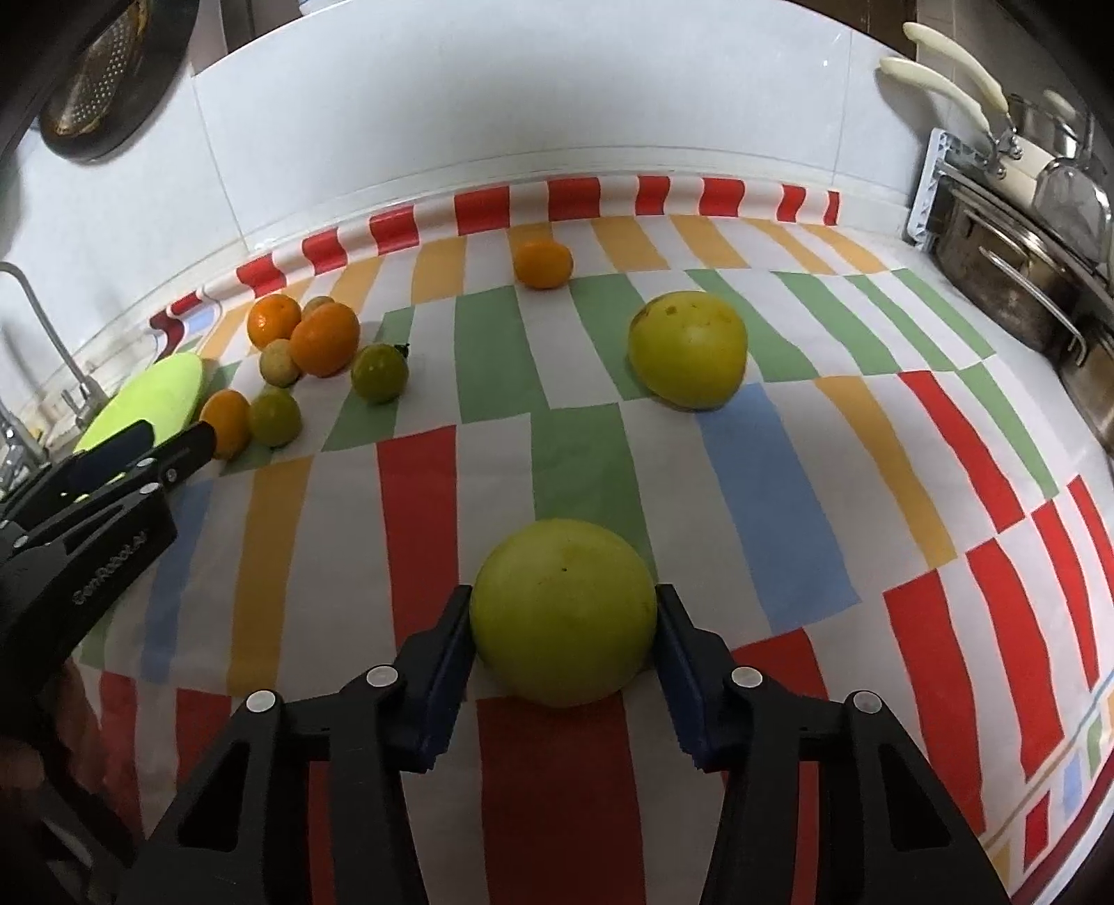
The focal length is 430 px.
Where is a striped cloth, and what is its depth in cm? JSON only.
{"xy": [883, 520], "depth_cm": 13.8}
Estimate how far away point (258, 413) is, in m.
0.168
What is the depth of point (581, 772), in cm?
9.9
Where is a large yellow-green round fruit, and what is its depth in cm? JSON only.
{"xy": [562, 598], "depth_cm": 9.2}
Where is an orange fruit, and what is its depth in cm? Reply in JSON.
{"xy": [272, 319], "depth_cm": 21.0}
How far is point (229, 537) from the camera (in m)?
0.151
